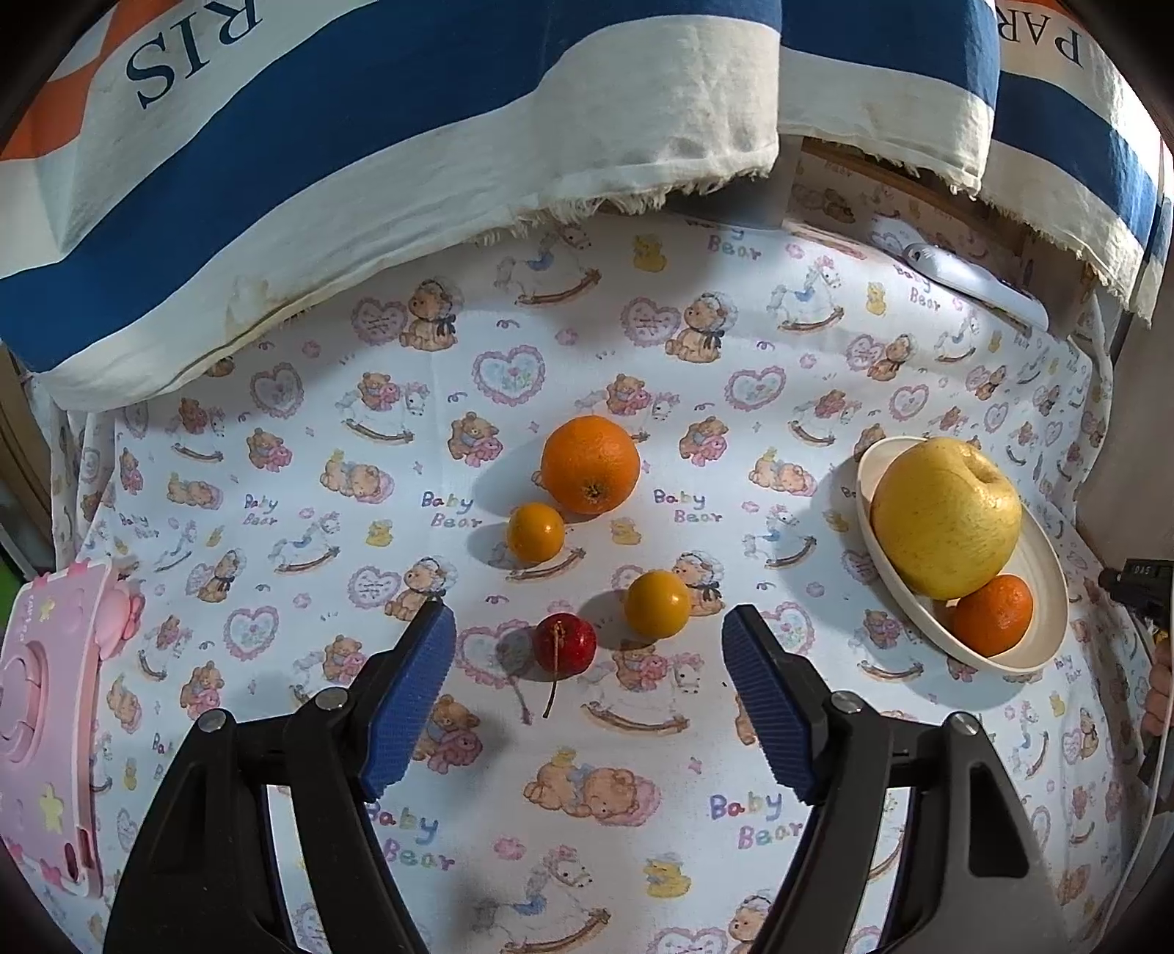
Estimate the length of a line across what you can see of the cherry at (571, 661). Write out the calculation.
Actual size ~ 2.1 cm
Edges: (541, 667), (593, 658)
Apparent size = sqrt((593 - 541)**2 + (667 - 658)**2) = 53 px
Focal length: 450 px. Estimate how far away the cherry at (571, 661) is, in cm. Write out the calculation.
Distance from the camera = focal length * actual size / apparent size = 450 * 2.1 / 53 = 17.8 cm
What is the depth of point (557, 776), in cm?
14.6
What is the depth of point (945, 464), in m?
0.164
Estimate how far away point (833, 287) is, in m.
0.193
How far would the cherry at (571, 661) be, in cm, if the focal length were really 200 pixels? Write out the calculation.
Distance from the camera = focal length * actual size / apparent size = 200 * 2.1 / 53 = 7.9 cm
